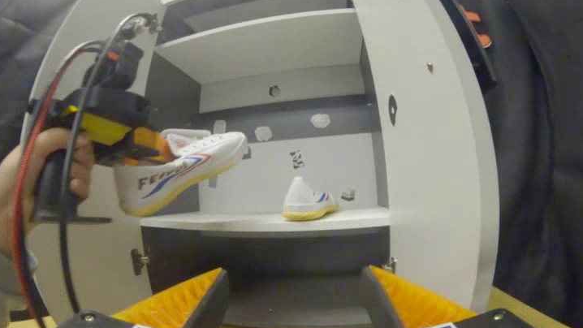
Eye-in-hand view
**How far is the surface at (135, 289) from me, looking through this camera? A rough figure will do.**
Around 37 centimeters

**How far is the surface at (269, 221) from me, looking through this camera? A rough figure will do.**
Around 41 centimeters

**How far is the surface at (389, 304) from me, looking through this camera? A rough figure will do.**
Around 10 centimeters

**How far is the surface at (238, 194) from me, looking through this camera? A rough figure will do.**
Around 70 centimeters

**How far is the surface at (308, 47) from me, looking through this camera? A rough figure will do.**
Around 59 centimeters

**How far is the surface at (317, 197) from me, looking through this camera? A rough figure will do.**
Around 41 centimeters

